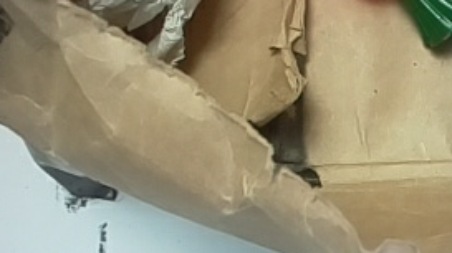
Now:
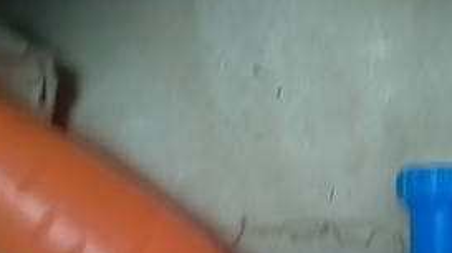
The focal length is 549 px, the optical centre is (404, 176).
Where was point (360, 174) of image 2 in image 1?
out of view
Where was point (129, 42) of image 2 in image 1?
out of view
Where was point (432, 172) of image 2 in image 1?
out of view
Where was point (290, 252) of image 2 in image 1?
out of view
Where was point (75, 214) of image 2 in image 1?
out of view
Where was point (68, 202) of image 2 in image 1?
out of view
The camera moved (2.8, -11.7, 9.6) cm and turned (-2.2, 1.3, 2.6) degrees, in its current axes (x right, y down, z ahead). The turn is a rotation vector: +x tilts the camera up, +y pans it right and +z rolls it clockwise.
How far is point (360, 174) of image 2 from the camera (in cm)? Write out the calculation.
Match in image 1: out of view, so can't triangulate
Depth by eye ≈ 11.9 cm
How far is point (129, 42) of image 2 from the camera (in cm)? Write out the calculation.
Match in image 1: out of view, so can't triangulate
Depth by eye ≈ 11.7 cm
